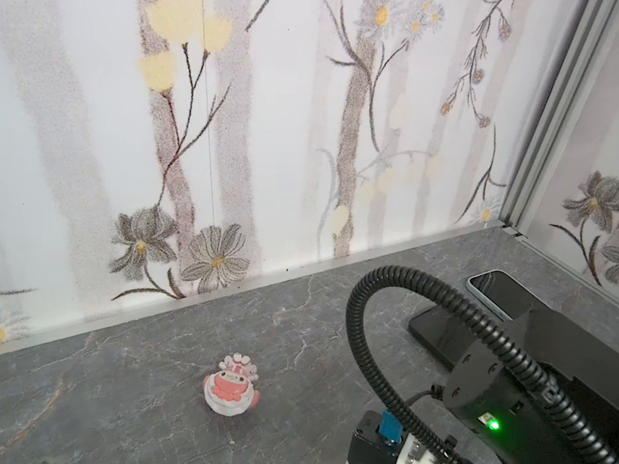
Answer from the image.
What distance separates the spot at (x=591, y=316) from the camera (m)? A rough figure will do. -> 0.61 metres.
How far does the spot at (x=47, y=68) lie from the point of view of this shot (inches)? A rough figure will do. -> 15 inches.
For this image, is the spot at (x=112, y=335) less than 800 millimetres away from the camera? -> Yes.
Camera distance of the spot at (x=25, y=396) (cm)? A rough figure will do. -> 39 centimetres.
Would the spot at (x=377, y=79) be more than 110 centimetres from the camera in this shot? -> No.
